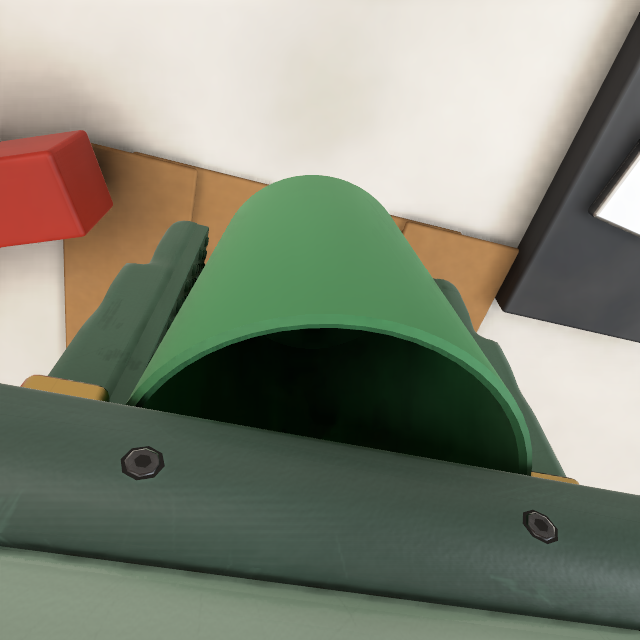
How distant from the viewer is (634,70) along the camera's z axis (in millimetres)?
194

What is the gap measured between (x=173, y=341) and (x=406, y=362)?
0.249 feet

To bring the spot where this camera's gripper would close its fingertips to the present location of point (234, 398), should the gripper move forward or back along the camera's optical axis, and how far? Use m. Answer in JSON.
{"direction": "back", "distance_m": 0.023}

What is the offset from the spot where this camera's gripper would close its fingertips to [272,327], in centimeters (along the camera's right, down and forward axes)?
(-0.4, 1.3, -9.0)

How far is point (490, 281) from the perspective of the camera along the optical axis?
0.847 feet

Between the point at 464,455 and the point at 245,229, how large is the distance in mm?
65

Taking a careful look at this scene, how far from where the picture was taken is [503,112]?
219 mm

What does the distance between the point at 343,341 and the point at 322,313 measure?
99mm

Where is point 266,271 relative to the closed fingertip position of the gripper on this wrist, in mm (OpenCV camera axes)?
(-6, 5, -74)

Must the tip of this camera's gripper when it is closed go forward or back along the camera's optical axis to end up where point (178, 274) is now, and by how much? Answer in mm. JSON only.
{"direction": "back", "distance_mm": 35}

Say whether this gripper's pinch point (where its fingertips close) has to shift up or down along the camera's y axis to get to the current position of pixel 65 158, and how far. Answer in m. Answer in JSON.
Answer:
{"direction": "up", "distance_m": 0.047}

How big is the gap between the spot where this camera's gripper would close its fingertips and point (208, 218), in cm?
11.0

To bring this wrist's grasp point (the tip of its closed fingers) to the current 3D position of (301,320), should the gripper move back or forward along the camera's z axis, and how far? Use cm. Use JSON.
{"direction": "back", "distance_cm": 9.0}

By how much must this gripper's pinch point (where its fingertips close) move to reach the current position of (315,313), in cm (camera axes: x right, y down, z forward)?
(0.2, 1.1, -9.0)

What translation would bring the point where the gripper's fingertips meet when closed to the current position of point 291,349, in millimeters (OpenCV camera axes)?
(-7, 22, 8)

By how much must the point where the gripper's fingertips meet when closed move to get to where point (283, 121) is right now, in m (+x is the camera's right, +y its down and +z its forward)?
(-0.014, -0.075, 0.068)

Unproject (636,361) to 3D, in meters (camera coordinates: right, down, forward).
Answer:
(0.187, 0.024, 0.295)

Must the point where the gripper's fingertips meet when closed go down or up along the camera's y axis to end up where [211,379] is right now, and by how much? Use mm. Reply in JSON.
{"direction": "down", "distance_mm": 27}

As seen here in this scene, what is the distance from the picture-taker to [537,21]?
0.655ft

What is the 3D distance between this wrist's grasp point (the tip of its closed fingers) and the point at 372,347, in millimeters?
27
